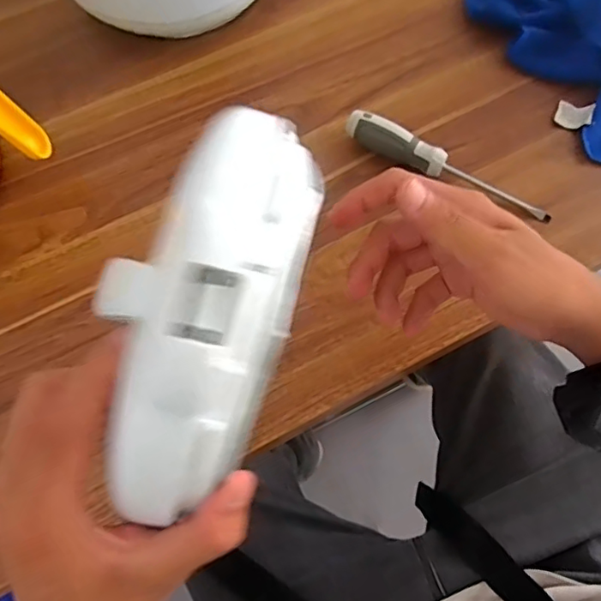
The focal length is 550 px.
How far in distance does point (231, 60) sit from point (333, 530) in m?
0.477

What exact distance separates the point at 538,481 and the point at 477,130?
13.38 inches

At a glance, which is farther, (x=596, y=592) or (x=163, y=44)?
(x=163, y=44)

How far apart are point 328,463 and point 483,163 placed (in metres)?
0.755

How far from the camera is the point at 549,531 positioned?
47.6 cm

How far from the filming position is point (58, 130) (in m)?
0.514

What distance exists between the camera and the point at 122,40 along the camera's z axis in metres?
0.553

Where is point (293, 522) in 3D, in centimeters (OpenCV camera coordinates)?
(-0.3, 23.0, 56.3)

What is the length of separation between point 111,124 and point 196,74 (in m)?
0.091

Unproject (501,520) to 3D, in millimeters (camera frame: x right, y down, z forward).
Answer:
(196, 213, 498)

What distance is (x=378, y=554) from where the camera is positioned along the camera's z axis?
19.92 inches

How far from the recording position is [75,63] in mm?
543

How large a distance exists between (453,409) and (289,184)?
1.503ft

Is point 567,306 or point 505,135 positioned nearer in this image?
point 567,306

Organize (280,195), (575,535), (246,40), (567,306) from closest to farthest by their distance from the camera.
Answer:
(280,195) < (567,306) < (575,535) < (246,40)

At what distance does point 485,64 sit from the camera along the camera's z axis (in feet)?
1.633

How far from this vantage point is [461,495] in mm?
585

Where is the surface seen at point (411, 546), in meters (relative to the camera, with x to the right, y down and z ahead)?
(0.112, 0.242, 0.518)

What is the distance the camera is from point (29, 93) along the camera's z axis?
1.733ft

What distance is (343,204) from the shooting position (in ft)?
0.971

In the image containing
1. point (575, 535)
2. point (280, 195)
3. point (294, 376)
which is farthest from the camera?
point (575, 535)

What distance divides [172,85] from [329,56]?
0.146 metres

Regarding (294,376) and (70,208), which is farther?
(70,208)
